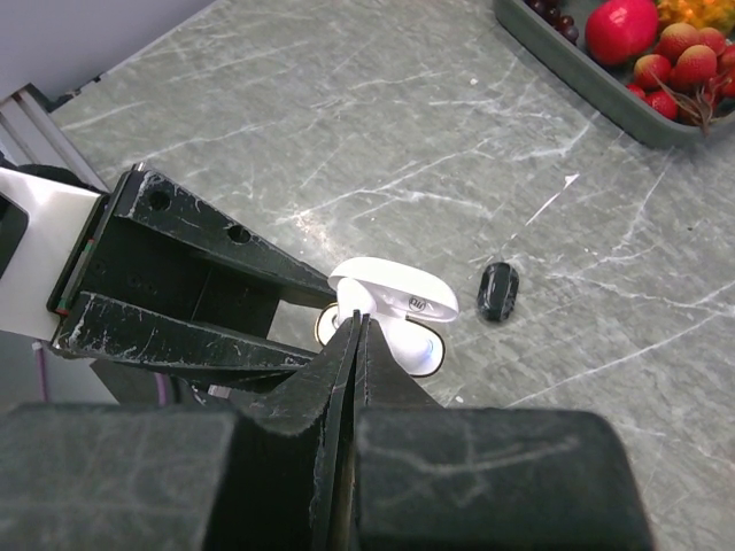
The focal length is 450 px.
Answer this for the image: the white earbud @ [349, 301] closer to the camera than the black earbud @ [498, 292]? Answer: yes
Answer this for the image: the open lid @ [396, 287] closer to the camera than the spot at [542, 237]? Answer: yes
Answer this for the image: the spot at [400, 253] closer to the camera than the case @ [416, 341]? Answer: no
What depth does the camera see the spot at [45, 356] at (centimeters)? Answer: 47.2
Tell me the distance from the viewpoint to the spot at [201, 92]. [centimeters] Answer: 57.3
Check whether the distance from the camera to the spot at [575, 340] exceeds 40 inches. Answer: no
